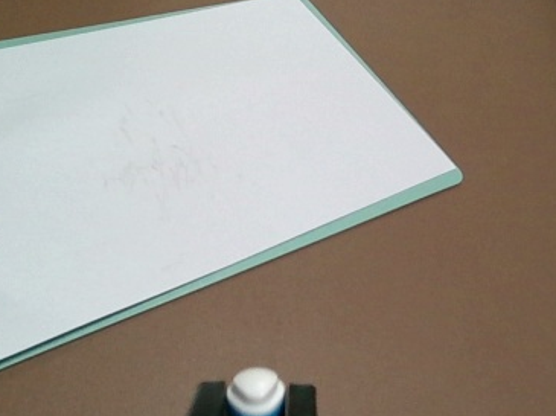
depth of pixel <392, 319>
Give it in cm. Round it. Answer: I'd estimate 32 cm.
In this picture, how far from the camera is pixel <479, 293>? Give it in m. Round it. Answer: Somewhere near 0.34 m.
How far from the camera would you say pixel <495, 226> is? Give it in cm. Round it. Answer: 37 cm, roughly.
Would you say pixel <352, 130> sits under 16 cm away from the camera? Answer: No.
